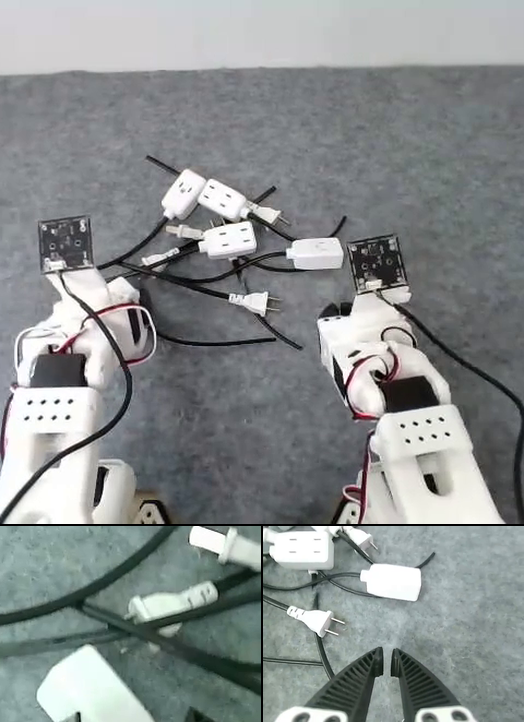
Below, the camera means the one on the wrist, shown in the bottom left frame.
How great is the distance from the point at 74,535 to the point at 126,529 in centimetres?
2.6

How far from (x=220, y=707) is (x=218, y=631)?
36mm

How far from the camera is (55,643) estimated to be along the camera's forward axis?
19.3cm

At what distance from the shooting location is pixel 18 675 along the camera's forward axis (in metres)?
0.19

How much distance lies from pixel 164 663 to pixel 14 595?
7.4cm

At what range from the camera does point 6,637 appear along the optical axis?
193 millimetres

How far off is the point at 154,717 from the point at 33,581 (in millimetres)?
83

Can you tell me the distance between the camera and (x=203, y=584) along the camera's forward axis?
0.20m

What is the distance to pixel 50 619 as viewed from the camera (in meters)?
0.20

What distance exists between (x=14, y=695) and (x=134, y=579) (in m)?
0.08

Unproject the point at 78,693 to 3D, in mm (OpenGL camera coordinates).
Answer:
(-19, -25, -158)

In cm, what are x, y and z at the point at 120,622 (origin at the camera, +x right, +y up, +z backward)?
(-0.4, 0.1, -18.5)

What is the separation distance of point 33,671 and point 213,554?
0.338 ft

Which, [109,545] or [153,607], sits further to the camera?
[109,545]

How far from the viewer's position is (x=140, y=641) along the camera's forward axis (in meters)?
0.20

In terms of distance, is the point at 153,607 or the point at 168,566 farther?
the point at 168,566

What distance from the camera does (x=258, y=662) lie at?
0.20 metres

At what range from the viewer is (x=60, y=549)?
212mm

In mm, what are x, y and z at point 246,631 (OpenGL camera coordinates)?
(54, -3, -207)

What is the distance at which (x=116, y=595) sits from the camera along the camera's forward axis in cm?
20.6
